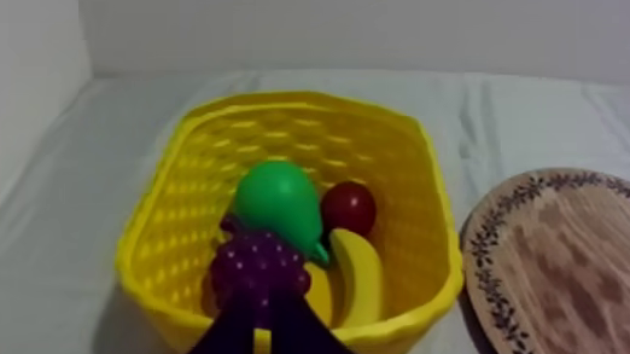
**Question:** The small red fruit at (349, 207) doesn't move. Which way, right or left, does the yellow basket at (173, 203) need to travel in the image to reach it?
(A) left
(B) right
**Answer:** (B)

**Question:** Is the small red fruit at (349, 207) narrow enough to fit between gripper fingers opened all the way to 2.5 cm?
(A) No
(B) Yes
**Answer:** (A)

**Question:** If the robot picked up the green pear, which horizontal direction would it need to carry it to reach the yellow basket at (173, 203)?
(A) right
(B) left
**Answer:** (B)

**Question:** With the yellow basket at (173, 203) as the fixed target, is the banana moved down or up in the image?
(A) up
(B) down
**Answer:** (A)

